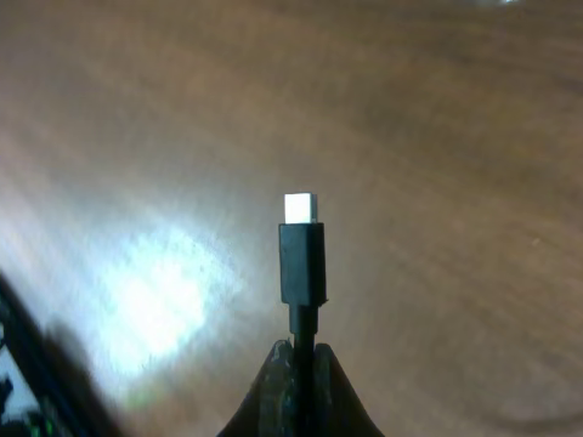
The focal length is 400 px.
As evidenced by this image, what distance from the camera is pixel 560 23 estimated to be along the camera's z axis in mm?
178

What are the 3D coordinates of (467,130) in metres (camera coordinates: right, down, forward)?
(0.087, -0.044, 0.191)

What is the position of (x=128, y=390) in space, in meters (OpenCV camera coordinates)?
(-0.113, 0.119, 0.277)

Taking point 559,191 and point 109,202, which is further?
point 109,202

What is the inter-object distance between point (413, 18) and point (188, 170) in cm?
17.5

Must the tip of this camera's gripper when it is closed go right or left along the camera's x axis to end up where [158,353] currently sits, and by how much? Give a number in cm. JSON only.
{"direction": "left", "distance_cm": 9.3}

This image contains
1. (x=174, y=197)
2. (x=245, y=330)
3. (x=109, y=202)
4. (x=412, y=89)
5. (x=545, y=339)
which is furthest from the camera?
(x=109, y=202)

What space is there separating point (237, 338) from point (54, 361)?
18.6 centimetres

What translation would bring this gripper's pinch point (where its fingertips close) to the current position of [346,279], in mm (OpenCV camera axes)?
(26, -2, 115)

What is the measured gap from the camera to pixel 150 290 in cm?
28.2

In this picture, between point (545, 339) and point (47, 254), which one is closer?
point (545, 339)

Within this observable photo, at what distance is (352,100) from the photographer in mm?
227

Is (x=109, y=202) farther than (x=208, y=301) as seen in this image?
Yes

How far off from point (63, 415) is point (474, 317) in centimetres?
27.9

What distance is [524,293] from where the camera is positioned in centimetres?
16.7

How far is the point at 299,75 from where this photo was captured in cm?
24.9

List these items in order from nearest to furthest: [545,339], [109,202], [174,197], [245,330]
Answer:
[545,339] → [245,330] → [174,197] → [109,202]

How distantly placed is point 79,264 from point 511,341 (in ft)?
1.032

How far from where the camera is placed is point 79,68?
1.260ft

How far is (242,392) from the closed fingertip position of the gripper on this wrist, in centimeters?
15.4

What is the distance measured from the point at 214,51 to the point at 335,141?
132 millimetres

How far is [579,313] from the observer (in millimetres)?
155

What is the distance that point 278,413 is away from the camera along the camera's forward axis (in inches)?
2.42

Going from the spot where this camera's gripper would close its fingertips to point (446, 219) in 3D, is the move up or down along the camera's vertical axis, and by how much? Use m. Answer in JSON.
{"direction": "up", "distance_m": 0.034}

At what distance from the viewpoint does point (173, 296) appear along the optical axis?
0.270 m

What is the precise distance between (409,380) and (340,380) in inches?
5.16

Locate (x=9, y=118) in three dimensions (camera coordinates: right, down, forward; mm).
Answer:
(-307, -109, 439)
